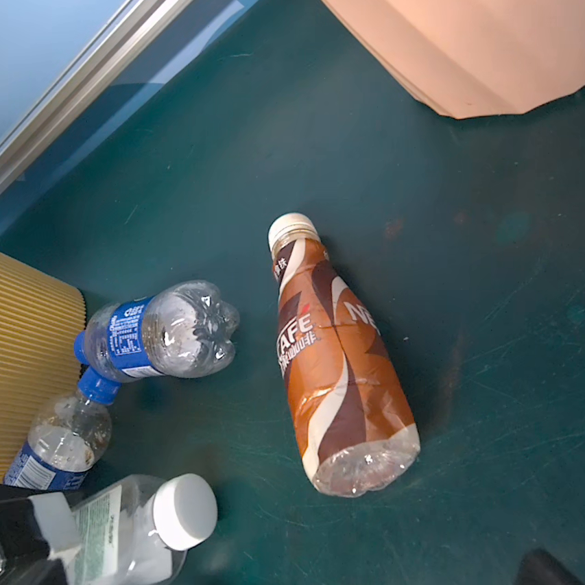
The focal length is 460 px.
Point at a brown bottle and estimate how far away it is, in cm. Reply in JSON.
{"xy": [356, 428], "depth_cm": 20.0}
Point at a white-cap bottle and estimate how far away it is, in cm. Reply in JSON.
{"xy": [141, 523], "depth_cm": 29.6}
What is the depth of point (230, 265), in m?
0.37
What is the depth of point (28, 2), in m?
0.43
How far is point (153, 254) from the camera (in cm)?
43.9
